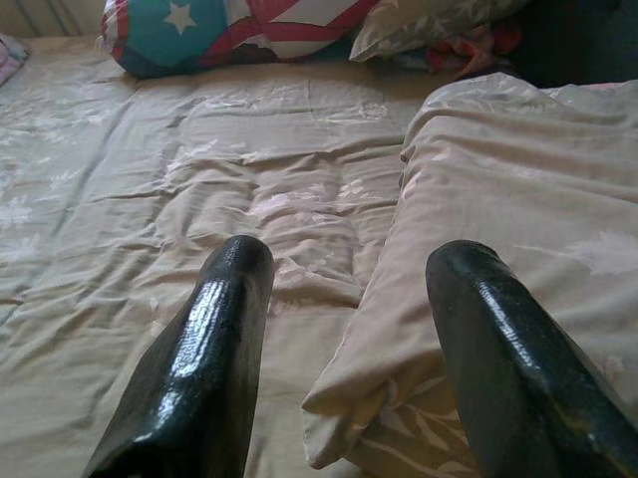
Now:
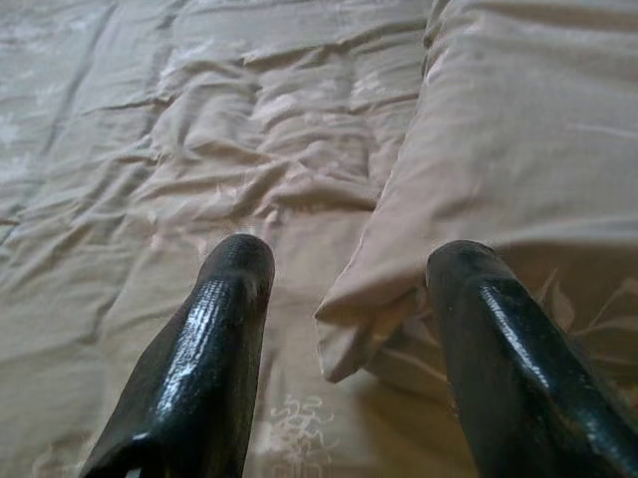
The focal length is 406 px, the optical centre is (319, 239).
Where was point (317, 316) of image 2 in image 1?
[304, 405]
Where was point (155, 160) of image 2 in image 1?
[158, 248]
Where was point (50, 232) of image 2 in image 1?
[53, 313]
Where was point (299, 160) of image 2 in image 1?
[291, 257]
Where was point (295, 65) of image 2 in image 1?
[289, 168]
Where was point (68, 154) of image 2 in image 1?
[76, 238]
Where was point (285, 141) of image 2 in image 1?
[279, 238]
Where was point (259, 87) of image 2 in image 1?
[257, 185]
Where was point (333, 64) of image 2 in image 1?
[322, 169]
